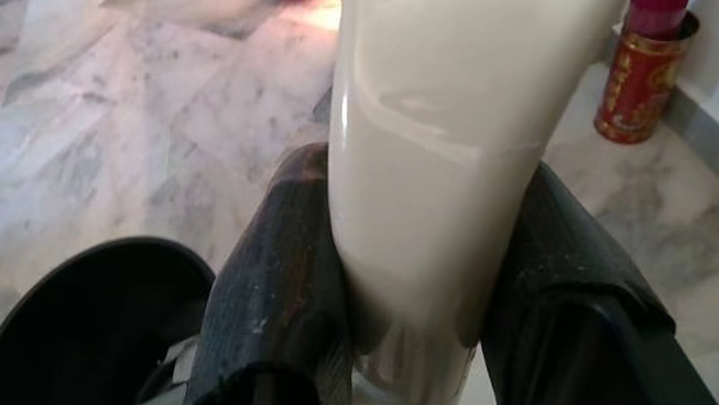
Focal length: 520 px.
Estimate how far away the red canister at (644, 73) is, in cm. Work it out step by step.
Real size ≈ 10.4 cm
Endpoints: (613, 60), (673, 86)
Size in the image = √((673 - 613)² + (86 - 60)²) = 65 px
Depth = focal length × real size / size in the image = 520 × 10.4 / 65 = 83.2 cm
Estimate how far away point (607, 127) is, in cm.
95.1
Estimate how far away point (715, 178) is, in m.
0.885
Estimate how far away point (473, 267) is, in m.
0.062
